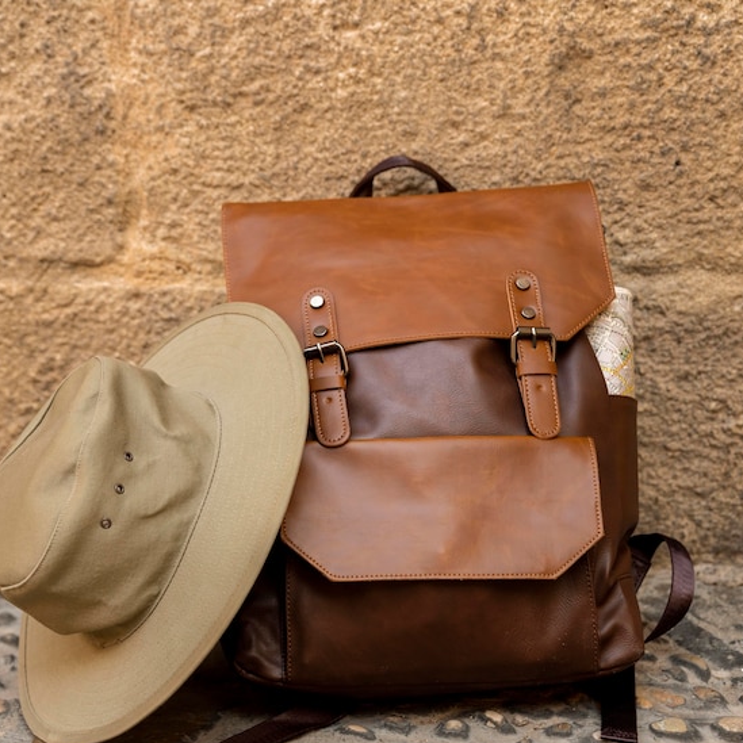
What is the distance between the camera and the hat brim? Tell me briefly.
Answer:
Close to 106.5 centimetres.
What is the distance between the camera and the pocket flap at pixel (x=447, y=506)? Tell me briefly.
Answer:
Close to 108.4 centimetres.
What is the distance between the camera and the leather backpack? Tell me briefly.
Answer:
Close to 109.8 centimetres.
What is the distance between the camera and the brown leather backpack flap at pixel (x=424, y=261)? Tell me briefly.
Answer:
Close to 117.8 centimetres.
